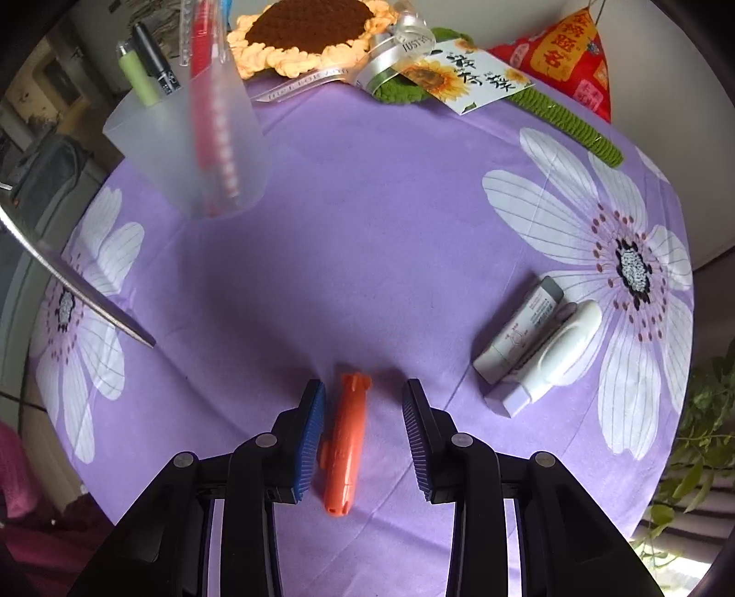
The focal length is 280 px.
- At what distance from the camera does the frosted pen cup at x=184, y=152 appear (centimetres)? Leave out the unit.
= 9.7
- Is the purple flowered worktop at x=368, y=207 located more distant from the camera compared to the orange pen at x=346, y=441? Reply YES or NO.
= YES
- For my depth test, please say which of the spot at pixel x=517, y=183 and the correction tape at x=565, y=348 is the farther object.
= spot at pixel x=517, y=183
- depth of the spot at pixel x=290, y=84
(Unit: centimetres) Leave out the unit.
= 17.0
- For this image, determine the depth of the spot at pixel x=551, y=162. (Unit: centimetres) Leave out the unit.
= 15.9
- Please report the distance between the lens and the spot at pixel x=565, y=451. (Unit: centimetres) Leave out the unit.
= 11.3
